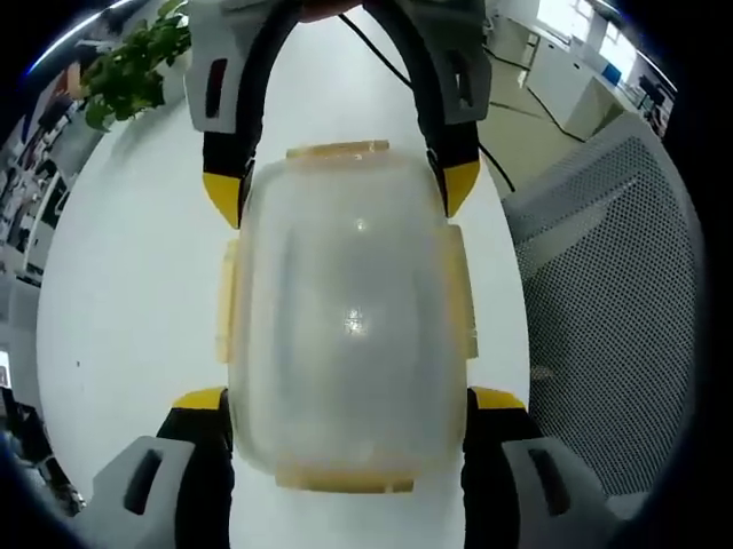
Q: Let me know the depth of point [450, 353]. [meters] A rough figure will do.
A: Roughly 0.12m.
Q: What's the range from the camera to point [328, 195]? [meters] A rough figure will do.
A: Roughly 0.15m from the viewpoint.
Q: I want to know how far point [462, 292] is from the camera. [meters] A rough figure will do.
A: Somewhere near 0.13m.
